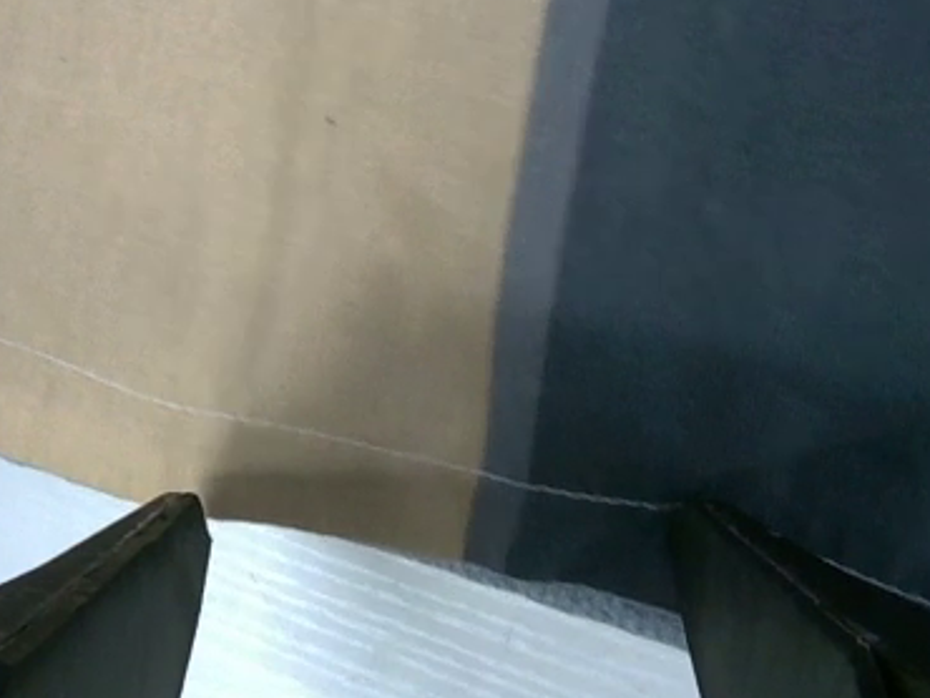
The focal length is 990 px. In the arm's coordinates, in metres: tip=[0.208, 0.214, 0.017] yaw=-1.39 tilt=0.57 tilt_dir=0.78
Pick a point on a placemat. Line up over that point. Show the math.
Placemat: at (245, 106)
Spot straight below the gripper: (449, 497)
Offset right in the picture ≈ -0.032 m
Offset up in the picture ≈ 0.059 m
Picture right, in the arm's axes = (cos(yaw), sin(yaw)) = (cos(-1.39), sin(-1.39)) = (0.180, -0.984)
Picture up, in the arm's axes = (-sin(yaw), cos(yaw)) = (0.984, 0.180)
Move = offset right × picture right + offset up × picture up = -0.032 × (0.180, -0.984) + 0.059 × (0.984, 0.180) = (0.052, 0.042) m
Target = tip + move = (0.208, 0.214) + (0.052, 0.042) = (0.260, 0.256) m
Distance to move = √(0.052² + 0.042²) = 0.067 m
Lined up before moving (within 0.02 m)? 0.067 ≥ 0.02, so no
